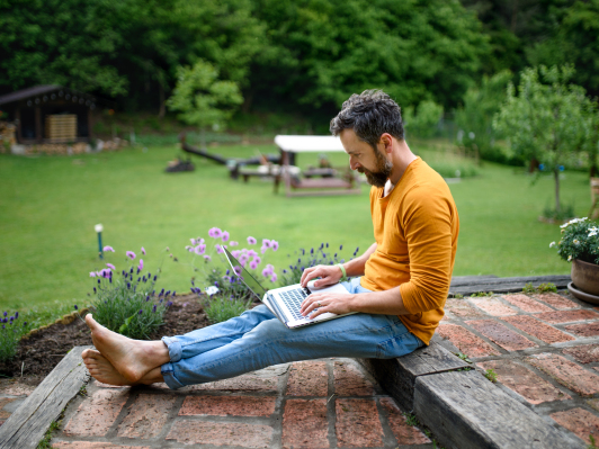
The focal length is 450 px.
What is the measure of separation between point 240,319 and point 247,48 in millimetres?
27260

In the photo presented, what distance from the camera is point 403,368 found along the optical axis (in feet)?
6.89

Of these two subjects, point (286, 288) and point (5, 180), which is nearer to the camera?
point (286, 288)

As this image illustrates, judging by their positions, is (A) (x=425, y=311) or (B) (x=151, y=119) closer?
(A) (x=425, y=311)

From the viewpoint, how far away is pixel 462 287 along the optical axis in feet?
11.4

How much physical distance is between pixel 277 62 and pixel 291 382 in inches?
1191

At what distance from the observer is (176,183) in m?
14.4

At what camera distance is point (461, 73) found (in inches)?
1260

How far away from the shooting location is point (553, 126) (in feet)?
30.6

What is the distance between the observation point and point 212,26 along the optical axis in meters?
27.1

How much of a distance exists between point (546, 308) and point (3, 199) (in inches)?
484

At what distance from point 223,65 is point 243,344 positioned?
2690 cm

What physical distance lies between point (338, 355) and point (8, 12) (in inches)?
1069

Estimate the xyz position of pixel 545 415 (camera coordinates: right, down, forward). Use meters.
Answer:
(1.00, 0.78, 1.82)

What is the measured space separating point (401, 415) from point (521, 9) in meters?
40.1

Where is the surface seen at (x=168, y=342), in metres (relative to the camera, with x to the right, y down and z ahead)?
(-0.64, 0.57, 2.19)

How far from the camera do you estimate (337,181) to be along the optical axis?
14330 mm

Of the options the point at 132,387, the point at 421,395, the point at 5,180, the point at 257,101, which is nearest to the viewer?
the point at 421,395

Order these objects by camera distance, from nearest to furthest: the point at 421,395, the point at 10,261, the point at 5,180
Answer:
the point at 421,395, the point at 10,261, the point at 5,180

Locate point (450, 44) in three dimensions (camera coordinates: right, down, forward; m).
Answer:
(10.18, -12.11, 30.19)

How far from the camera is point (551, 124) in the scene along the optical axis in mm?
9341

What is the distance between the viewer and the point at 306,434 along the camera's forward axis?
196 cm

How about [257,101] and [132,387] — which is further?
[257,101]
